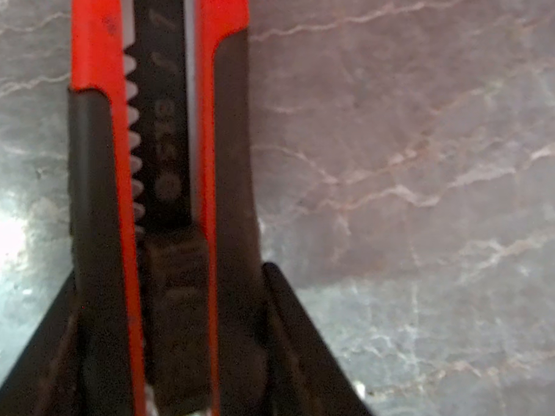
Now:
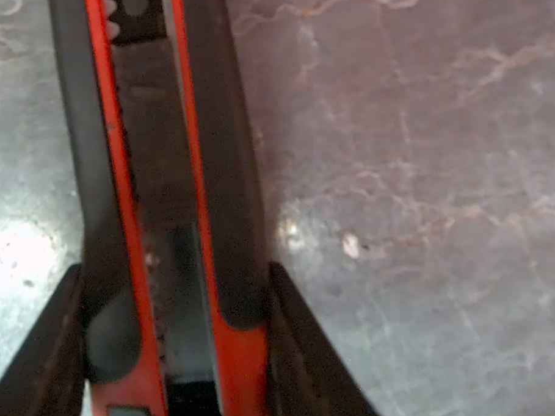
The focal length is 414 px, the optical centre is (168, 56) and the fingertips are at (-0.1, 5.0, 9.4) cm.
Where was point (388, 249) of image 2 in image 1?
[389, 394]
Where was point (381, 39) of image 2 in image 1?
[404, 230]
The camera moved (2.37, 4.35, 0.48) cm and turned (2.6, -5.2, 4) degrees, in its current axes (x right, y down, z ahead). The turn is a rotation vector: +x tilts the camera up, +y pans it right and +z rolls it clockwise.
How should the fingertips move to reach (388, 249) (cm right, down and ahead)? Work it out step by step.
Match in image 1: (389, 394)
Lens distortion: small
Without the rotation = (389, 394) rotated by (-2.6, 5.2, -4) degrees = (477, 429)
Shift in y = 429 - 249 = 180 px
Pixels from centre = 429 - 56 = 373 px
Depth = (focal length * move down - pixels from centre * move ahead) / shift = (414 * 4.35 - 373 * 0.48) / 180 = (1800.9 - 179.04) / 180 = 1621.86 / 180 = 9.0 cm
Right of the camera ~ 4.8 cm
Down from the camera ~ 3.9 cm
Offset = (right, down, depth) - fingertips = (4.8, 3.9, 9.0) - (-0.1, 5.0, 9.4) = (4.9, -1.1, -0.4) cm
Between the fingers? maybe
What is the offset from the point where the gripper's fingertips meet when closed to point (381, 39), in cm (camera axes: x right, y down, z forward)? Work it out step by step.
Match in image 1: (404, 230)
Lens distortion: small
Without the rotation = (404, 230) rotated by (-2.6, 5.2, -4) degrees = (476, 244)
Shift in y = 244 - 39 = 205 px
Pixels from centre = 244 - 56 = 188 px
Depth = (focal length * move down - pixels from centre * move ahead) / shift = (414 * 4.35 - 188 * 0.48) / 205 = (1800.9 - 90.24) / 205 = 1710.66 / 205 = 8.3 cm
Right of the camera = (x - centre x) * depth / focal length = (381 - 168) * 8.3 / 414 = 4.3 cm
Down from the camera = (y - centre y) * depth / focal length = (39 - 56) * 8.3 / 414 = -0.3 cm
Offset = (right, down, depth) - fingertips = (4.3, -0.3, 8.3) - (-0.1, 5.0, 9.4) = (4.4, -5.3, -1.1) cm
Between the fingers? no
